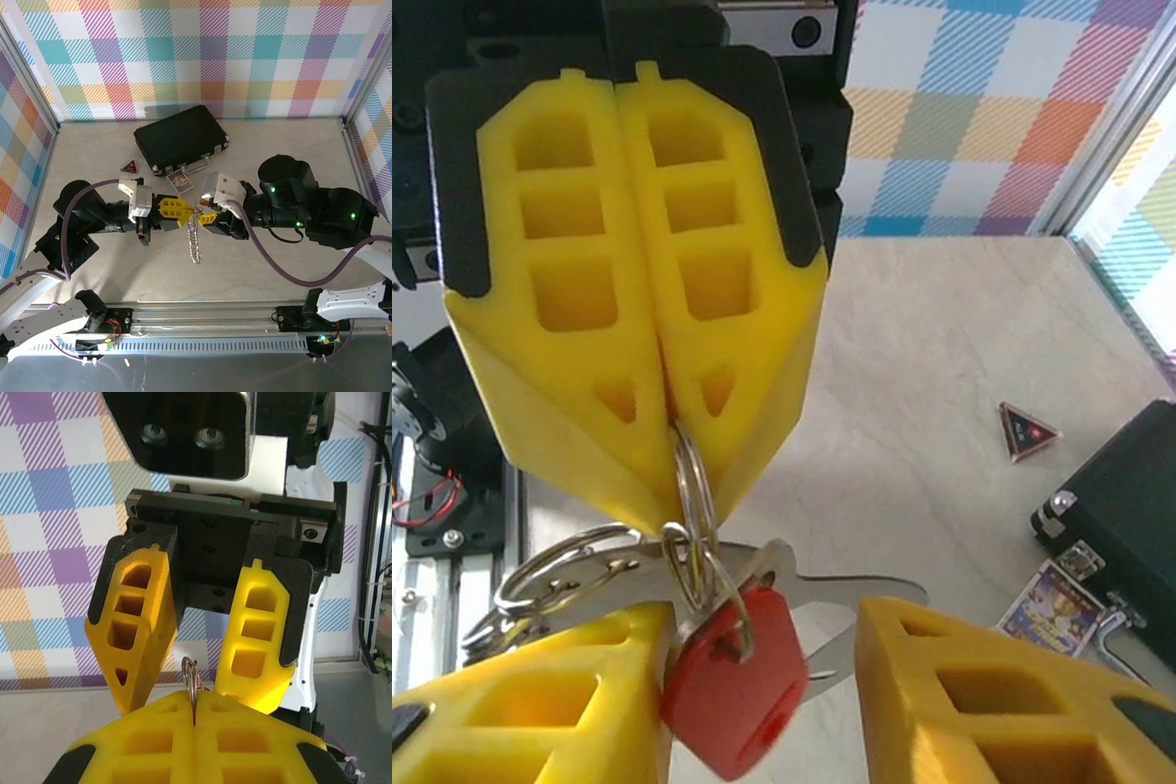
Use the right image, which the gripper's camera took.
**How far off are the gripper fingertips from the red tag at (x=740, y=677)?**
8 mm

